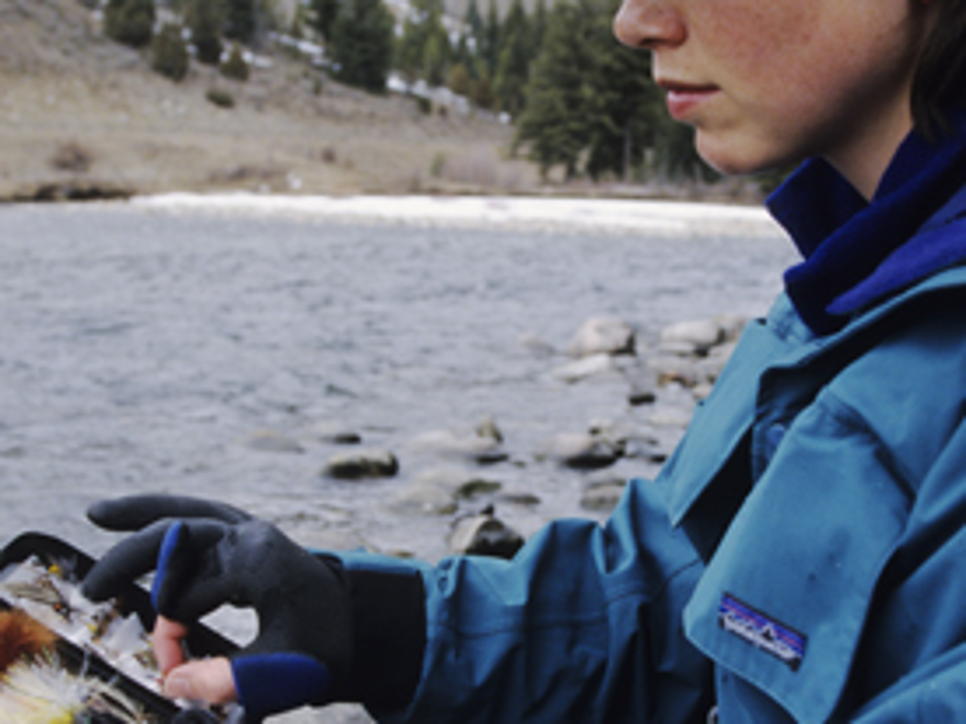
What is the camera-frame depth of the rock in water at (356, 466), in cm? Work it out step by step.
Opposite edges: (324, 466), (399, 466)
True size across the view ≈ 29.3 cm
Size in the image = 399 - 324 = 75 px
Focal length ≈ 1470 px
Depth = focal length * true size / size in the image = 1470 * 29.3 / 75 = 574.3 cm
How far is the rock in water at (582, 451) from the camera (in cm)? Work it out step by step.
Opposite edges: (550, 451), (624, 451)
True size across the view ≈ 30.1 cm
Size in the image = 624 - 550 = 74 px
Depth = focal length * true size / size in the image = 1470 * 30.1 / 74 = 597.9 cm
